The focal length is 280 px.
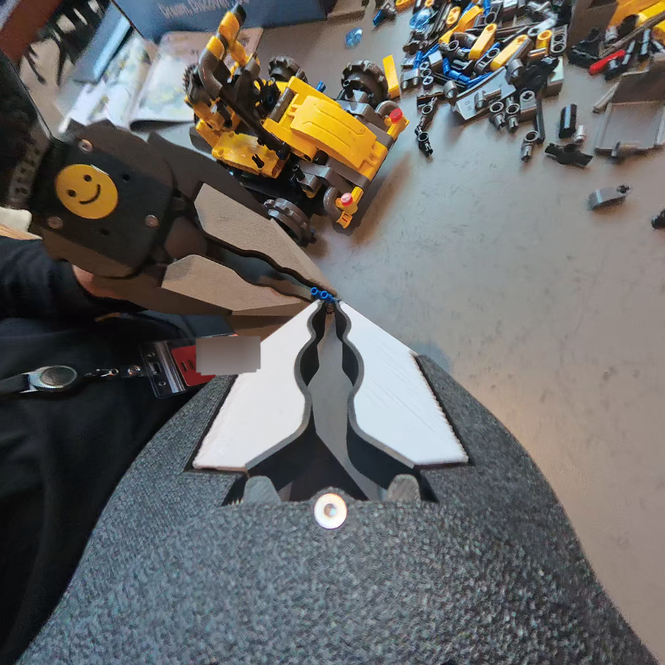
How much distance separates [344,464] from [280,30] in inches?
16.77

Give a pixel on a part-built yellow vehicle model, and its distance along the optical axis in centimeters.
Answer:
[316,133], 17.4 centimeters

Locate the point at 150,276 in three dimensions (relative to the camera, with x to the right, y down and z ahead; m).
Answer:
(-0.101, -0.031, 0.155)

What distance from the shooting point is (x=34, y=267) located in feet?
0.70

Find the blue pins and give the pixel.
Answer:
[323,295]

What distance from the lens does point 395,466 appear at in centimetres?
6.6

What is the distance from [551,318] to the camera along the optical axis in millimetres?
149

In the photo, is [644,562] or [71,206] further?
[71,206]

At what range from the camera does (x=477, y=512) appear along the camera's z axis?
55 mm

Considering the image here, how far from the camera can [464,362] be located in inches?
6.31

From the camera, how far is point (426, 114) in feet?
0.65

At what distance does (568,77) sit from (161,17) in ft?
1.52

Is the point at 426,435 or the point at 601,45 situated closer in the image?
the point at 426,435

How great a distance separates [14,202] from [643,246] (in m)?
0.29

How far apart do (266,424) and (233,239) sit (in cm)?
12.7

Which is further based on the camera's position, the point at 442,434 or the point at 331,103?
the point at 331,103

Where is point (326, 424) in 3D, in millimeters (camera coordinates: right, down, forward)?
(-4, 60, 183)

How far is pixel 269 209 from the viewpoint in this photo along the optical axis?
19.9 cm

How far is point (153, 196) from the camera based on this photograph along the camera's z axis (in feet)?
0.48
